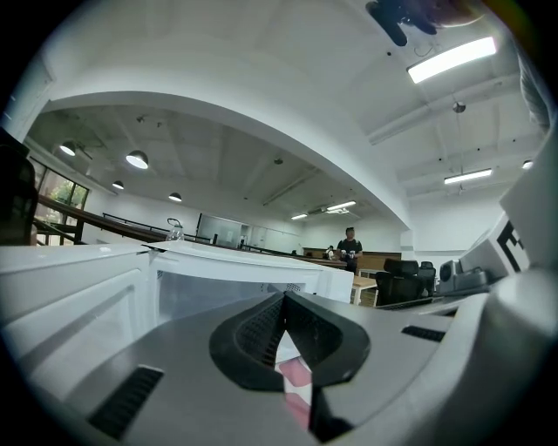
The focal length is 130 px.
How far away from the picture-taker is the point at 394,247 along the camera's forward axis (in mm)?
3454

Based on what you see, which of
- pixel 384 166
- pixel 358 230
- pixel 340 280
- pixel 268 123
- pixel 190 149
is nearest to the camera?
pixel 340 280

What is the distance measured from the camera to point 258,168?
11.074 ft

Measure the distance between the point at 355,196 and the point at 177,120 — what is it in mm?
5120

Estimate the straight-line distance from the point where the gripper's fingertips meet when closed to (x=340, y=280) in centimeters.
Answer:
22.5

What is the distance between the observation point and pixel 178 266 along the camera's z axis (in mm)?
156

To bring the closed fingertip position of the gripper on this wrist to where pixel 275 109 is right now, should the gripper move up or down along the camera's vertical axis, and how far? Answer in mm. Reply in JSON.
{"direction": "up", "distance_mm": 1312}

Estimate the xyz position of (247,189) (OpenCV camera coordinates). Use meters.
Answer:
(-1.213, -1.277, 4.498)

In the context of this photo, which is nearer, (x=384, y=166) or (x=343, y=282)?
(x=343, y=282)

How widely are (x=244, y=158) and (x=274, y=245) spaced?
356.8 centimetres

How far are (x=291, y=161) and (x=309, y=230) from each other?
348.3 cm

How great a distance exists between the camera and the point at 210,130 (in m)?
2.210

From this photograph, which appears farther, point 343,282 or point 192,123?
point 192,123

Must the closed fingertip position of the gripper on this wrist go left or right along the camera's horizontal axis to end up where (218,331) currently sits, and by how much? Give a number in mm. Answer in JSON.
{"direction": "left", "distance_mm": 39}

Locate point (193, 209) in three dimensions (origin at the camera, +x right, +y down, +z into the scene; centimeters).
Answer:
(-332.1, -60.6, 445.8)

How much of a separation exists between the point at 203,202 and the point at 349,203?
5.072m

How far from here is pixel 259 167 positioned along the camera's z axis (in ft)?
10.929

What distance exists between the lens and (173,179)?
12.778 feet

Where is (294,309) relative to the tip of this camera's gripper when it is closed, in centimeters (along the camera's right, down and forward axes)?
(0.2, 1.2, -1.8)

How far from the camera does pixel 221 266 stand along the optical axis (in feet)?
0.614

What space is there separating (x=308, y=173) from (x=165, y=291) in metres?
3.559

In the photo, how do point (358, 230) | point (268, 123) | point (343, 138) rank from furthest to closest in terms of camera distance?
point (358, 230), point (343, 138), point (268, 123)

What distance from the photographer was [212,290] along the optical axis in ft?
1.292

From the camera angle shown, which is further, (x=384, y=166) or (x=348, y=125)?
(x=384, y=166)

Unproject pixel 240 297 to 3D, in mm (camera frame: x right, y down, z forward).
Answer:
(-151, 264, 436)

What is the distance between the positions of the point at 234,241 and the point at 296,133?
4.824m

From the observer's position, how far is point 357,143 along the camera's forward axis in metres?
1.913
